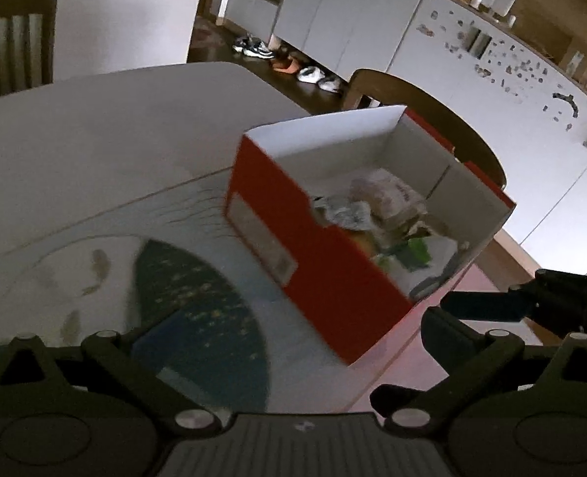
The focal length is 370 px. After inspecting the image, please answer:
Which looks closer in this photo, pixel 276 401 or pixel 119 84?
pixel 276 401

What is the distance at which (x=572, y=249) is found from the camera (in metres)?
1.580

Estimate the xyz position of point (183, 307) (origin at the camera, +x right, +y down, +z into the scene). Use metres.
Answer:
(-0.096, 0.061, 0.312)

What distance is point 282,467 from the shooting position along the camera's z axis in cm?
4.9

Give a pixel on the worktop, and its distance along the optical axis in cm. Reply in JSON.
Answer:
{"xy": [61, 150], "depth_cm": 37.6}

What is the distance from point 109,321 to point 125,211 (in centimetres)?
12.6

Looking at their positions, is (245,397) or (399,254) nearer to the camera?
(245,397)

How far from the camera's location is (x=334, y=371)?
0.315 metres

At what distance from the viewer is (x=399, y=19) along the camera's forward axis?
1.761 metres

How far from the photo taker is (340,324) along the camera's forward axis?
306mm

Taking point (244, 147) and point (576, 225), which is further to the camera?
point (576, 225)

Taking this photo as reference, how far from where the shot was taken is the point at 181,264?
34.0cm

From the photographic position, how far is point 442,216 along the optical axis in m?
0.492

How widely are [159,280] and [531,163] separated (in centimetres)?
189.2

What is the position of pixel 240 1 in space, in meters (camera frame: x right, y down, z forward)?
(-0.437, -1.893, 2.506)

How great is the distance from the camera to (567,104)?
4.368 feet

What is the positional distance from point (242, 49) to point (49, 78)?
183.2cm

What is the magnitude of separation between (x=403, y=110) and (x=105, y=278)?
0.427m
